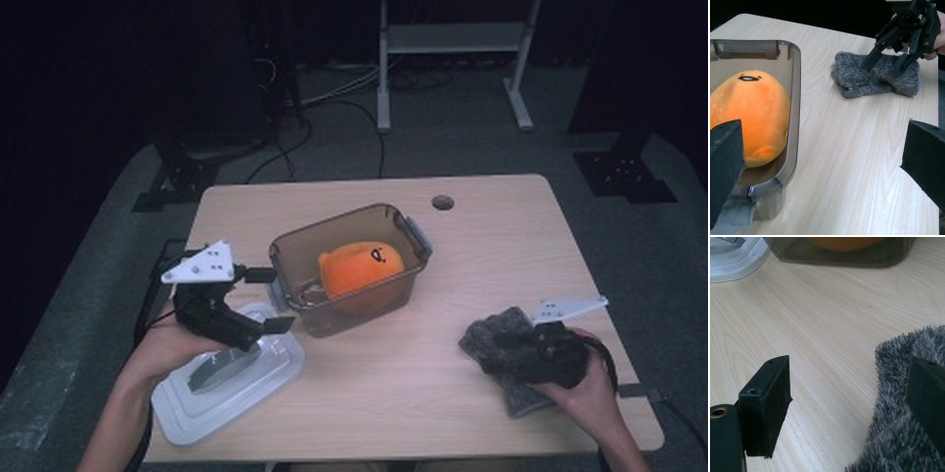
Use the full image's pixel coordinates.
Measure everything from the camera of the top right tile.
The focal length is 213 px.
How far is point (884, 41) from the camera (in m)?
0.394
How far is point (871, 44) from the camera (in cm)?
56.4
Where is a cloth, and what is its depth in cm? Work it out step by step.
Location: (852, 80)
Edge pixels: (830, 73), (919, 80)
Size in the image = sqrt((919 - 830)^2 + (80 - 73)^2) = 89 px
Actual size ≈ 17.7 cm
Depth = focal length * actual size / size in the image = 213 * 17.7 / 89 = 42.4 cm
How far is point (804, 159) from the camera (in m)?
0.330
